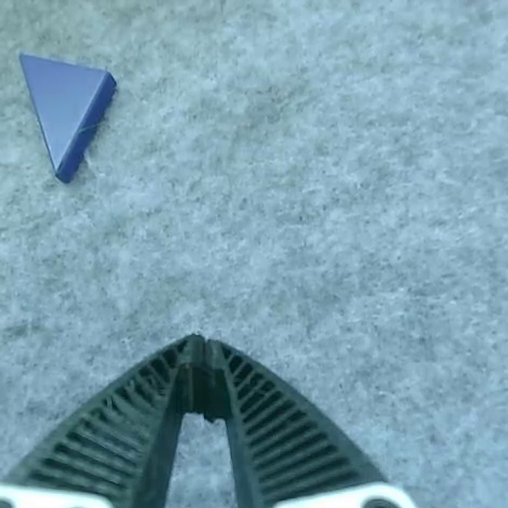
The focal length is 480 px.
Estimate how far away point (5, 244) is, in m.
0.188
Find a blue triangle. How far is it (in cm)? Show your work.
Position in the image: (70, 96)
Edges: (39, 119), (112, 97)
Size in pixels = √((112 - 39)² + (119 - 97)²) = 76 px
Actual size ≈ 3.0 cm
Depth = focal length · actual size / size in pixels = 480 · 3.0 / 76 = 18.9 cm
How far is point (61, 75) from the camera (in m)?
0.196
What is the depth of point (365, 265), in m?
0.153
